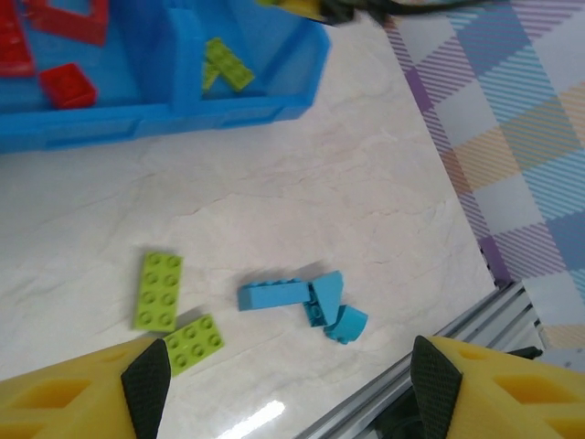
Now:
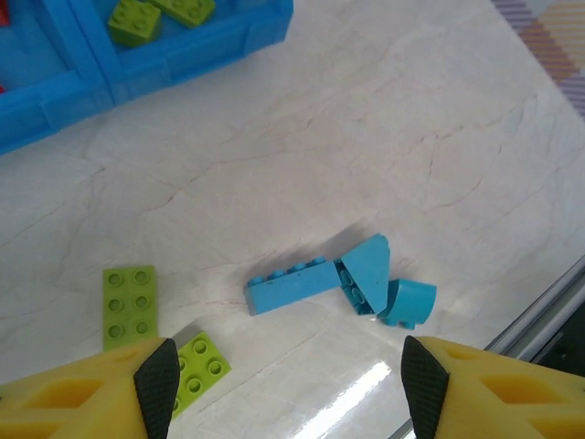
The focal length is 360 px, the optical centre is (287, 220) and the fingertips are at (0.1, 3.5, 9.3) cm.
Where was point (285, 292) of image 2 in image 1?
[272, 297]
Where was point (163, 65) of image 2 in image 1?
[224, 116]
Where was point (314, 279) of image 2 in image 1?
[294, 292]
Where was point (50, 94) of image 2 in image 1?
[150, 116]
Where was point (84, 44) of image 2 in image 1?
[185, 91]
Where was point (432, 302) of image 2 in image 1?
[363, 327]
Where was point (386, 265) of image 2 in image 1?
[339, 293]
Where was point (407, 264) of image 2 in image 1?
[348, 298]
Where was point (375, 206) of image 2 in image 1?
[334, 251]
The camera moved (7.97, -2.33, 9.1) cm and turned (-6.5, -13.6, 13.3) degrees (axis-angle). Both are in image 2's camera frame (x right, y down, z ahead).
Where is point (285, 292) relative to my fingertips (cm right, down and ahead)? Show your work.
Match in image 1: (272, 297)
Lens distortion: small
Corrected for the turn = (272, 297) rotated by (6.5, 13.6, -13.3) degrees = (371, 248)
Shift in x = 371 - 285 = 86 px
Pixels from centre = 371 - 287 = 84 px
Depth = (focal length × move right - pixels from centre × move ahead) / shift = (360 × 7.97 - 84 × 9.1) / 86 = (2869.2 - 764.4) / 86 = 2104.8 / 86 = 24.5 cm
Right of the camera = (x - centre x) × depth / focal length = (285 - 287) × 24.5 / 360 = -0.1 cm
Down from the camera = (y - centre y) × depth / focal length = (292 - 220) × 24.5 / 360 = 4.9 cm
From the fingertips = (right, down, depth) - fingertips = (-0.1, 4.9, 24.5) - (0.1, 3.5, 9.3) = (-0.2, 1.4, 15.2) cm
Between the fingers? no
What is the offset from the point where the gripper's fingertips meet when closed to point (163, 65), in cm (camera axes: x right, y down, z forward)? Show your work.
Match in image 1: (224, 116)
Lens distortion: small
Corrected for the turn = (224, 116) rotated by (6.5, 13.6, -13.3) degrees = (281, 81)
Shift in x = 281 - 163 = 118 px
Pixels from centre = 281 - 287 = -6 px
Depth = (focal length × move right - pixels from centre × move ahead) / shift = (360 × 7.97 - (-6) × 9.1) / 118 = (2869.2 - (-54.6)) / 118 = 2923.8 / 118 = 24.8 cm
Right of the camera ≈ -8.6 cm
Down from the camera ≈ -10.8 cm
From the fingertips = (right, down, depth) - fingertips = (-8.6, -10.8, 24.8) - (0.1, 3.5, 9.3) = (-8.7, -14.3, 15.5) cm
Between the fingers? no
